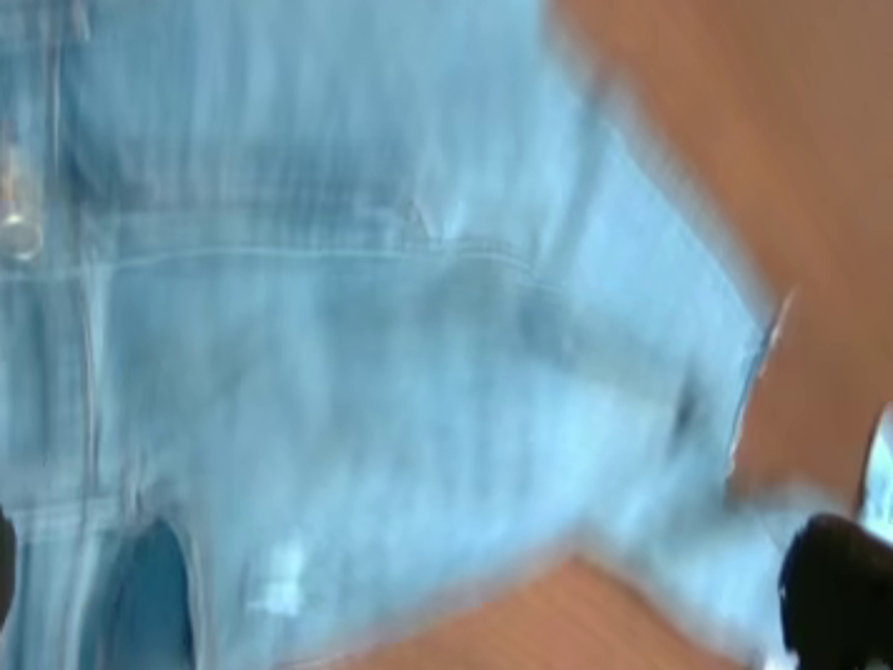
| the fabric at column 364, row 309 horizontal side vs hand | Left |
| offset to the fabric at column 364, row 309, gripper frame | Left by 1.7 cm; down by 11.6 cm; forward by 25.4 cm |
